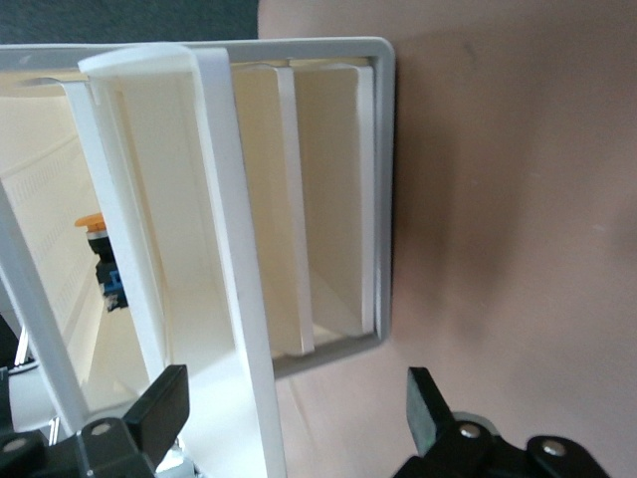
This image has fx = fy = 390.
forward distance from fingertips along the approach axis to the held button at pixel (103,260) (centimetres) = 14
lateral and vertical end effector move to the held button at pixel (103,260) (centimetres; use signs: + is right and up) = (-16, 4)
